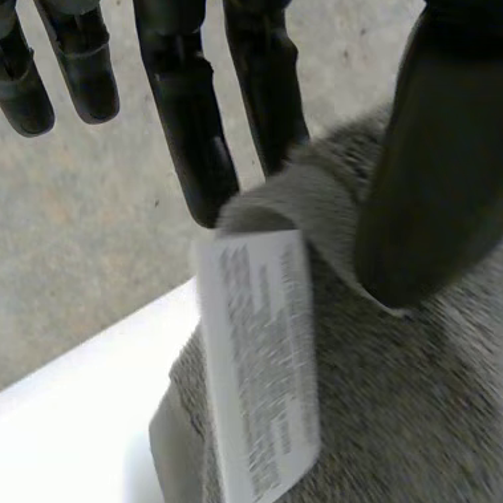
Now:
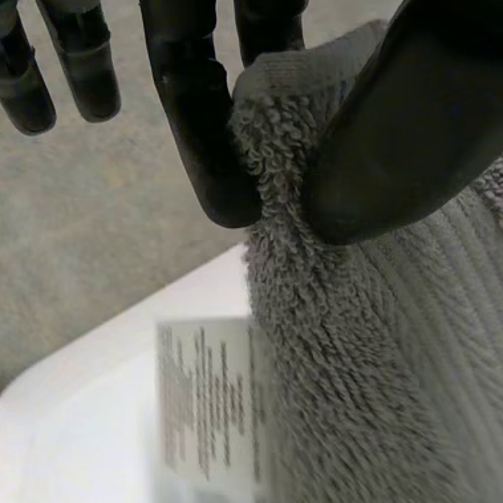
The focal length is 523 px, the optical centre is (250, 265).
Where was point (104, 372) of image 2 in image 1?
[30, 409]
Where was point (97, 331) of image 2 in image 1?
[34, 374]
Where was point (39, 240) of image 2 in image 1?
out of view
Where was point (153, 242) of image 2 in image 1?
[96, 279]
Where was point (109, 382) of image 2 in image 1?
[32, 418]
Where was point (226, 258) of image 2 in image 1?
[176, 294]
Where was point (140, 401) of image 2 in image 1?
[57, 430]
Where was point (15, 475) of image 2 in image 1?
out of view
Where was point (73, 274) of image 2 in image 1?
[10, 313]
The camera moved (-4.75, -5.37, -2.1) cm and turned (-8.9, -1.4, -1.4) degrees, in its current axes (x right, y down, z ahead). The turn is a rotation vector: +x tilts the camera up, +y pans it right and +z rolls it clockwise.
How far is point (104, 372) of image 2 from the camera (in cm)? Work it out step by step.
In image 1: (30, 409)
Lens distortion: small
Without the rotation = (30, 409) rotated by (8.9, 1.4, 1.4) degrees = (49, 319)
Parallax in x = 49 - 104 = -55 px
Pixels from centre = 49 - 250 = -201 px
Depth = (focal length * move right - pixels from centre * move ahead) / parallax = (523 * (-4.75) - (-201) * (-2.1)) / (-55) = (-2484.25 - 422.1) / (-55) = -2906.35 / (-55) = 52.8 cm
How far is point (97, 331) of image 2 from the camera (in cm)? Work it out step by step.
In image 1: (34, 374)
Lens distortion: small
Without the rotation = (34, 374) rotated by (8.9, 1.4, 1.4) degrees = (51, 286)
Parallax in x = 51 - 97 = -46 px
Pixels from centre = 51 - 250 = -199 px
Depth = (focal length * move right - pixels from centre * move ahead) / parallax = (523 * (-4.75) - (-199) * (-2.1)) / (-46) = (-2484.25 - 417.9) / (-46) = -2902.15 / (-46) = 63.1 cm
